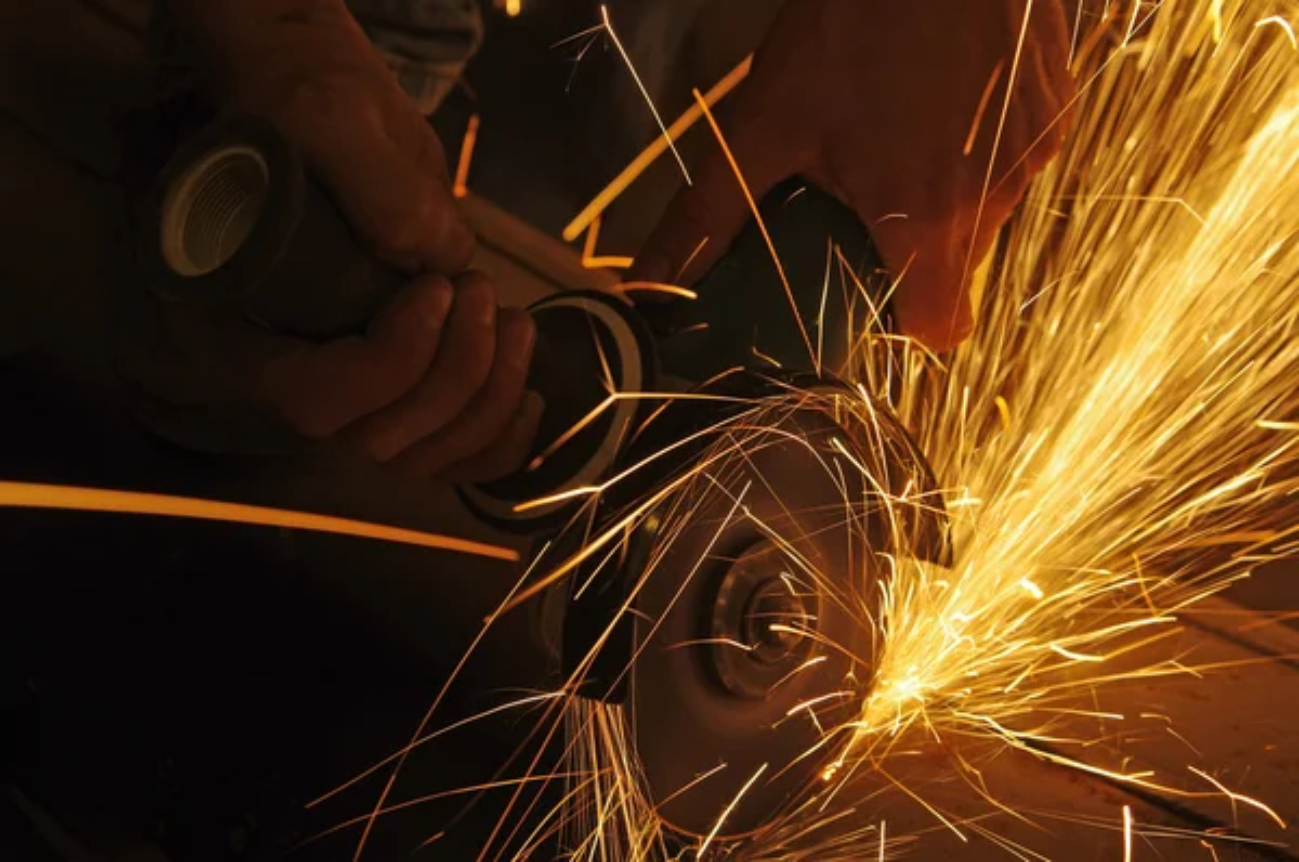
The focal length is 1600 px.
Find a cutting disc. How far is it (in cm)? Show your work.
Pixel: (758, 618)
Edges: (702, 834), (819, 410)
Span in the image = √((819 − 702)² + (834 − 410)²) = 440 px
Real span ≈ 12.3 cm
Distance = focal length × real span ÷ span in the image = 1600 × 12.3 ÷ 440 = 44.7 cm
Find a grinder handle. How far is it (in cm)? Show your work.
Pixel: (340, 286)
Edges: (159, 183), (622, 429)
Span in the image = √((622 − 159)² + (429 − 183)²) = 524 px
Real span ≈ 12.3 cm
Distance = focal length × real span ÷ span in the image = 1600 × 12.3 ÷ 524 = 37.6 cm
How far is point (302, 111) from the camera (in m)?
0.395
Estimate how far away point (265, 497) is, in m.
0.514
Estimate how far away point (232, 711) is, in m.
0.489
